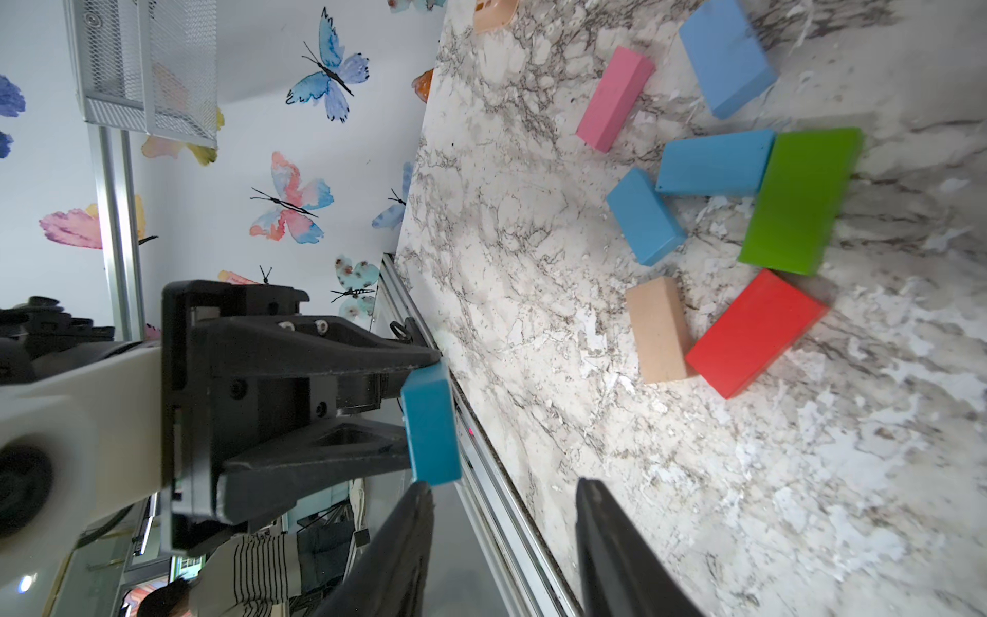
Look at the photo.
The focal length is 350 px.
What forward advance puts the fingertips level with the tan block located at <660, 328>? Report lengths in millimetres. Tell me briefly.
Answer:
124 millimeters.
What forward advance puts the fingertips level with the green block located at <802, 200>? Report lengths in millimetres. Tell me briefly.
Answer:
102 millimeters.
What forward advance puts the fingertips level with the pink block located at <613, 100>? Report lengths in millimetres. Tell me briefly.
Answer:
223 millimeters.
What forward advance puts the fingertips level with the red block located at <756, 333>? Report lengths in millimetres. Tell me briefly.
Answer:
87 millimeters.
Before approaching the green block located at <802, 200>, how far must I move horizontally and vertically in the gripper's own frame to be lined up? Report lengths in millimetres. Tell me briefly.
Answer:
Move 140 millimeters to the right and 57 millimeters up.
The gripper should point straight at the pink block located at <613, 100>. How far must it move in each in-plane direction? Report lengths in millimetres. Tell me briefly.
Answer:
You'd go 82 millimeters to the right and 101 millimeters up.
